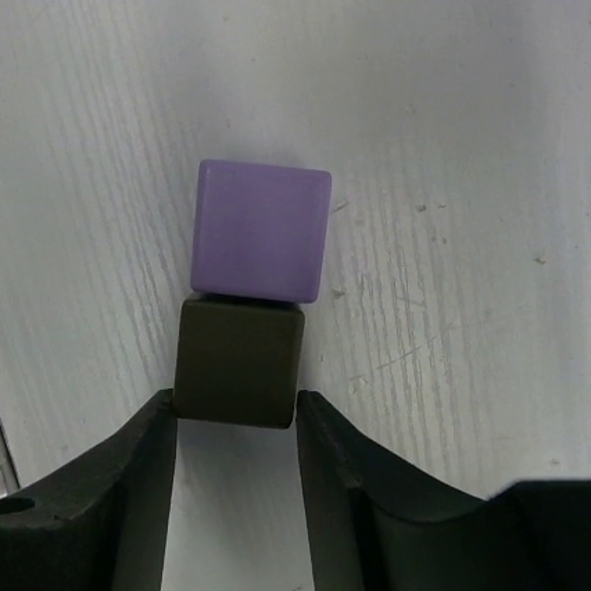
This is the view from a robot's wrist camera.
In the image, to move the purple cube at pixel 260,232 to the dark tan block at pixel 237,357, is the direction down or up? down
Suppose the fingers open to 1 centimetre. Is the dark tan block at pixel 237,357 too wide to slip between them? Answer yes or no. Yes
